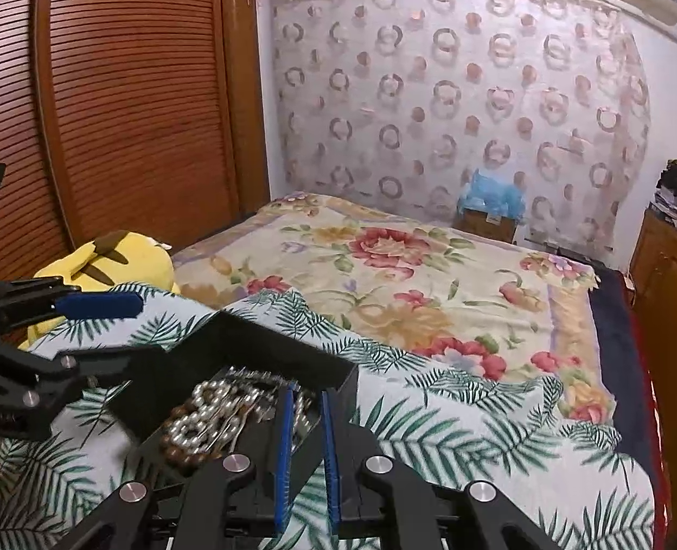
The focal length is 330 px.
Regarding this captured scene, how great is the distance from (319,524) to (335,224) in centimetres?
115.0

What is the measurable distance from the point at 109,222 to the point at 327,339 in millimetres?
727

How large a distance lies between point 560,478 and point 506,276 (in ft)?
2.956

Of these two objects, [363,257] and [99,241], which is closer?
[99,241]

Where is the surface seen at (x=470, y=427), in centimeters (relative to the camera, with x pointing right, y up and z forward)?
(10.2, -11.1, 22.0)

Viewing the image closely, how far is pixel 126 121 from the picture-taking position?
0.781 meters

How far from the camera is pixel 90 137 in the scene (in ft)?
2.240

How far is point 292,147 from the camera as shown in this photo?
2160 mm

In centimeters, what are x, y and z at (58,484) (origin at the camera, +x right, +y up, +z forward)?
(-22.1, -16.0, 15.5)

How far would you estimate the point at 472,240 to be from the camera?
1.172m

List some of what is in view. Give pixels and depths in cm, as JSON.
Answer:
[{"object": "box", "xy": [276, 346], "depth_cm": 23.8}]

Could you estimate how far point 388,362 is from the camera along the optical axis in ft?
2.119

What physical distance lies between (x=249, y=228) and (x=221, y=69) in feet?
2.130

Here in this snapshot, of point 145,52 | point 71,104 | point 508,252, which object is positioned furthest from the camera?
point 508,252

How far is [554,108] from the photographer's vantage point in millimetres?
1364

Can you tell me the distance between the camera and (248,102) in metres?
1.861

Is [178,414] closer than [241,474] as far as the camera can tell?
No

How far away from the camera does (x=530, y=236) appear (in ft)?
5.669
